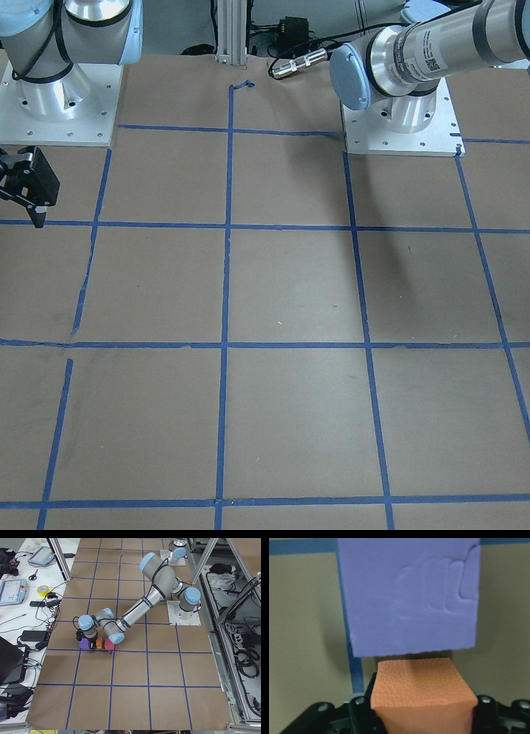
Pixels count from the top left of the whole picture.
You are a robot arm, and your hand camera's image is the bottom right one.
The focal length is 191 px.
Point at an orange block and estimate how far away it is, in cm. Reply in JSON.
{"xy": [420, 681], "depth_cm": 12.5}
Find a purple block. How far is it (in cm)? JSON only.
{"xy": [407, 595], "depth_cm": 8.4}
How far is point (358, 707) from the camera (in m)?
0.102
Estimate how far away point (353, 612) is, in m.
0.085
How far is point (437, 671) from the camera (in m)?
0.136
